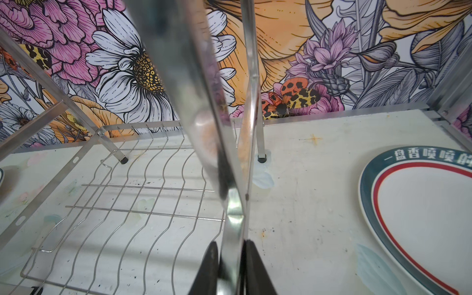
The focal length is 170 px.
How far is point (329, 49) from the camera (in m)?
0.30
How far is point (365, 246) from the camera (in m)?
0.20
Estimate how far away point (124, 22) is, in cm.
28.5
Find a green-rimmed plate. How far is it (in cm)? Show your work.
Pixel: (415, 183)
Edges: (415, 146), (415, 281)
Apparent size = 281 - 146 = 135 px
True size ≈ 17.8 cm
Distance = focal length · true size / apparent size = 170 · 17.8 / 135 = 22.4 cm
